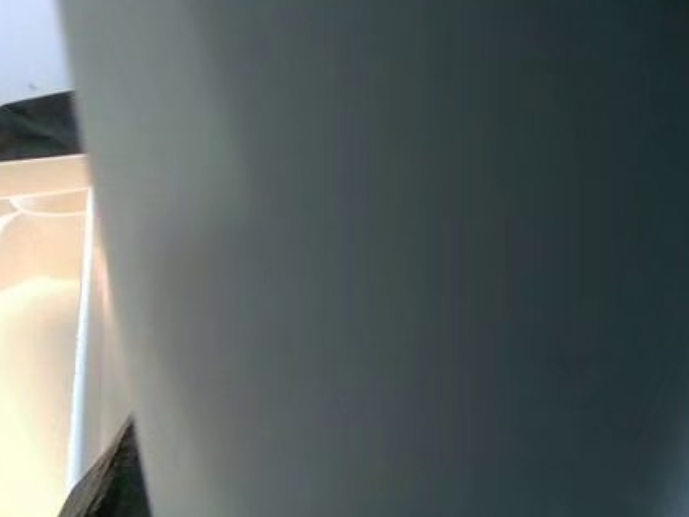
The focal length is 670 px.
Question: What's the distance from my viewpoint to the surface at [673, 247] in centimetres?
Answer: around 4.8 centimetres

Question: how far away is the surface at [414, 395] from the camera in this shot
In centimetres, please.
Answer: around 4.9 centimetres

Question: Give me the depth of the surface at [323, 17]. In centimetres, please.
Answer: around 4.9 centimetres

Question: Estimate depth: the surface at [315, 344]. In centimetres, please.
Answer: around 5.0 centimetres

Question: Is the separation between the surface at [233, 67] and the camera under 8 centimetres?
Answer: yes

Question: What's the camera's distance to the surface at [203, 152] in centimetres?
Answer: around 6.6 centimetres

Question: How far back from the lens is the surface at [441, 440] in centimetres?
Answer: around 5.0 centimetres

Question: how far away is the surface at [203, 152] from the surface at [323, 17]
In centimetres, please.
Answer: around 2.3 centimetres

